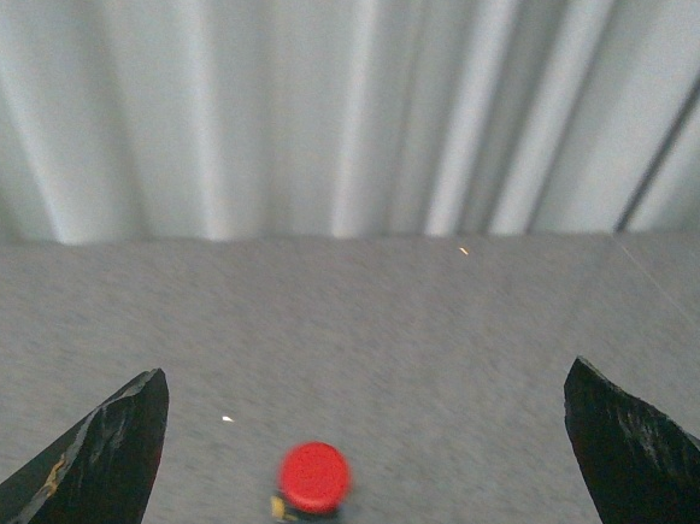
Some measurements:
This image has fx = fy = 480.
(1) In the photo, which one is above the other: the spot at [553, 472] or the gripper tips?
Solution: The gripper tips
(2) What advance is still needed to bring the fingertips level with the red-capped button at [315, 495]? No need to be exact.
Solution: 79 mm
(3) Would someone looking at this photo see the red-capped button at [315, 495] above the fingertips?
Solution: No
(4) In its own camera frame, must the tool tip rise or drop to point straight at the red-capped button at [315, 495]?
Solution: Down
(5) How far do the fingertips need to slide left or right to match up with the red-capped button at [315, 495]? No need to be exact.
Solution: Left 10 mm
